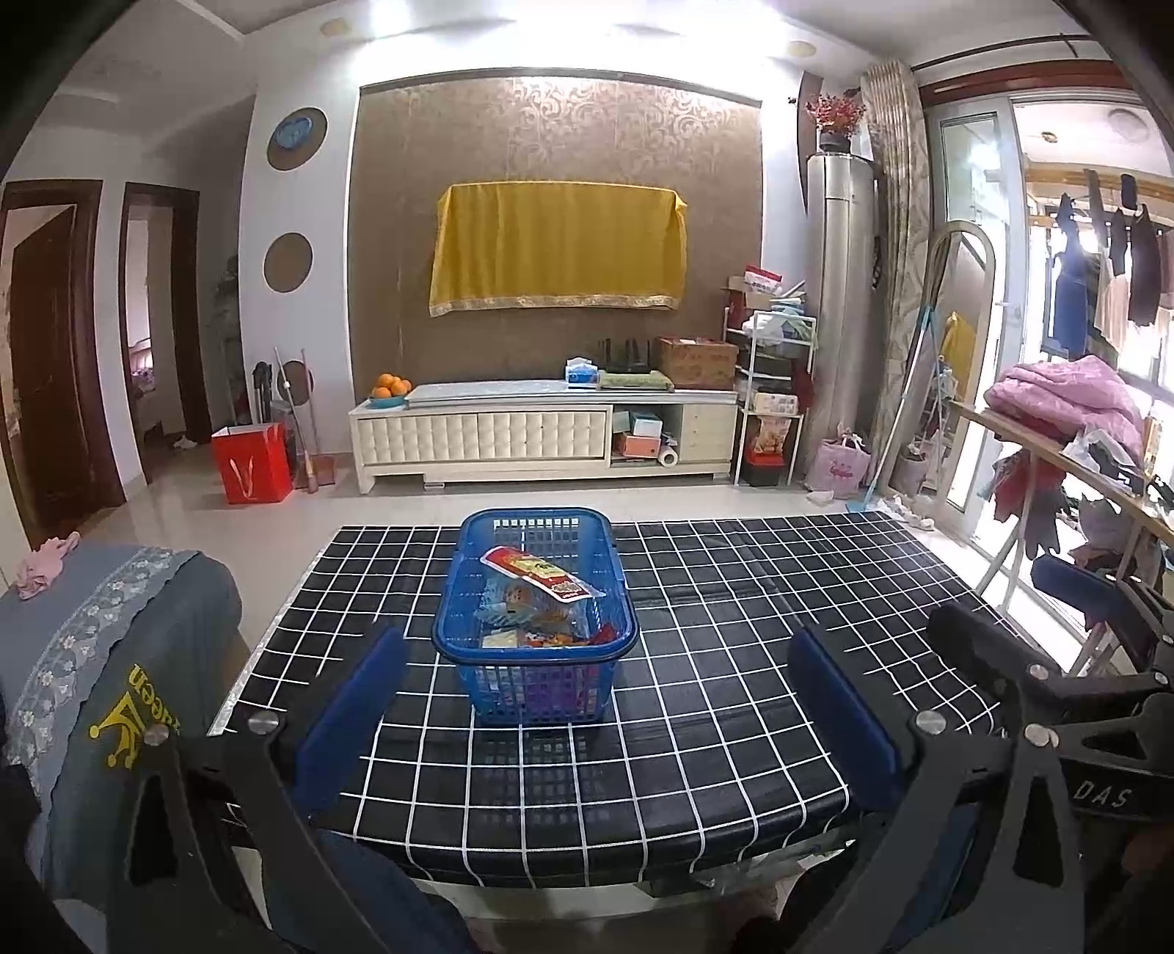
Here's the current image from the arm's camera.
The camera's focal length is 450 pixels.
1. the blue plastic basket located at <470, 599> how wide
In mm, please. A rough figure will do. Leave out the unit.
183
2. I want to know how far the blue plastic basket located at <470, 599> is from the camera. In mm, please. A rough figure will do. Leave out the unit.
489
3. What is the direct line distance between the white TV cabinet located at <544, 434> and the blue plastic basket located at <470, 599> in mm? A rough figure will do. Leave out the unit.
1464
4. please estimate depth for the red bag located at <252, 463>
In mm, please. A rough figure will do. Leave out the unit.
1640
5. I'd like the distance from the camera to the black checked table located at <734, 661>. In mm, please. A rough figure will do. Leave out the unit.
505
